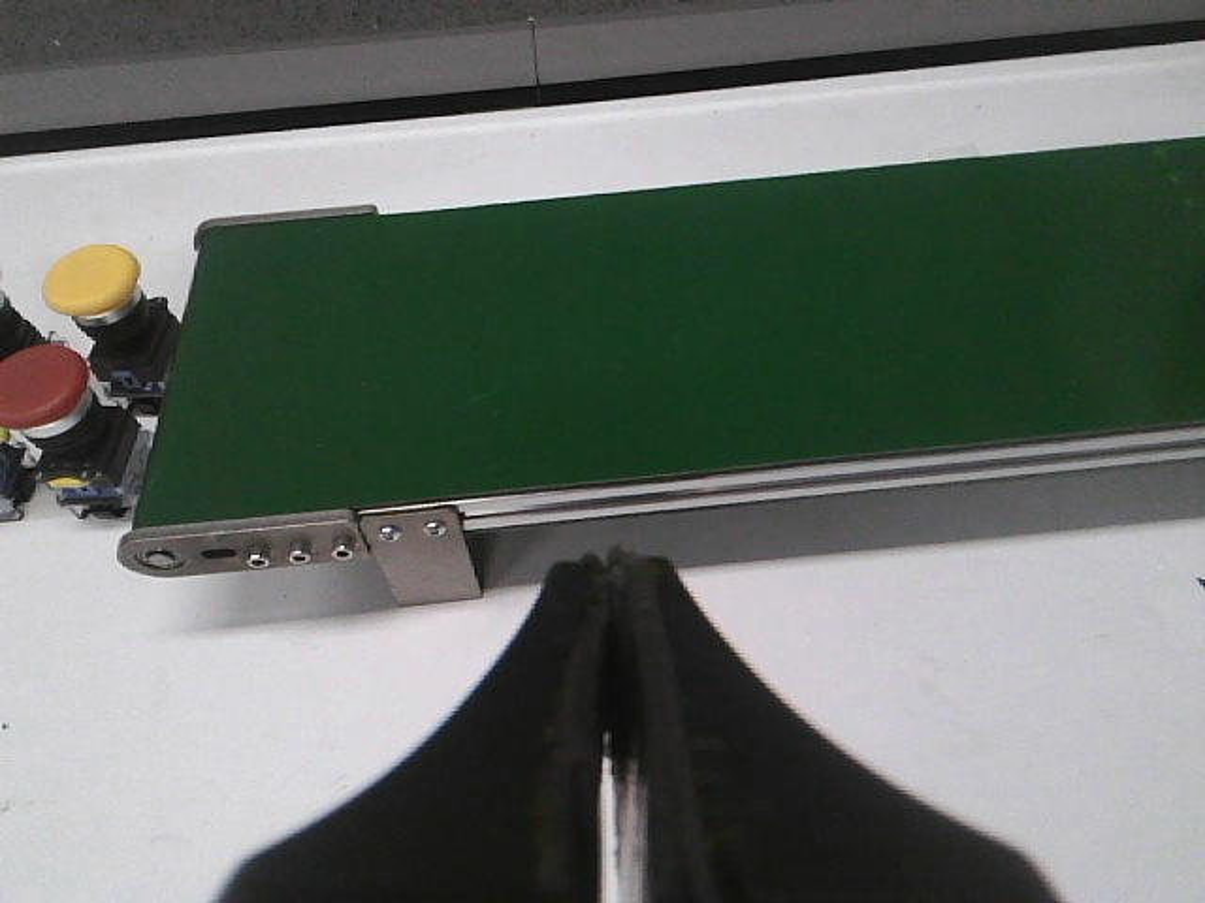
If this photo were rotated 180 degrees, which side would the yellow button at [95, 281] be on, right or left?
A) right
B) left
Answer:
A
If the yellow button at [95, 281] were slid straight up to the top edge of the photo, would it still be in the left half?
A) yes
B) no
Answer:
A
